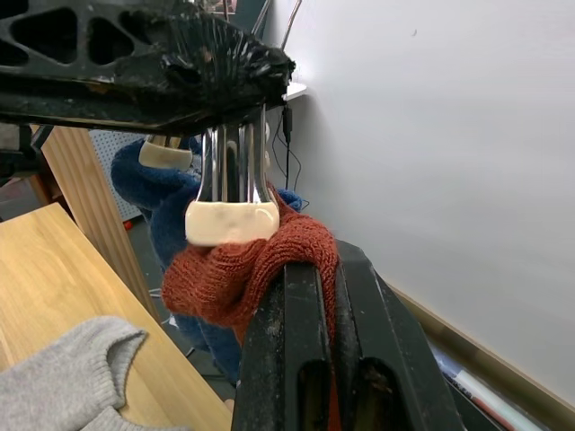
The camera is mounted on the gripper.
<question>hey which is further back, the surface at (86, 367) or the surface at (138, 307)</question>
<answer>surface at (138, 307)</answer>
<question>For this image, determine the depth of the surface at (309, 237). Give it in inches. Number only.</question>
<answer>3.1</answer>
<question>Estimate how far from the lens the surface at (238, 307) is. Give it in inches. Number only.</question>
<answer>3.4</answer>
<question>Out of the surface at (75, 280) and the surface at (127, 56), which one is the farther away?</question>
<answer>surface at (75, 280)</answer>
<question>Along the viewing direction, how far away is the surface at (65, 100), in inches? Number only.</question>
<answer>2.7</answer>
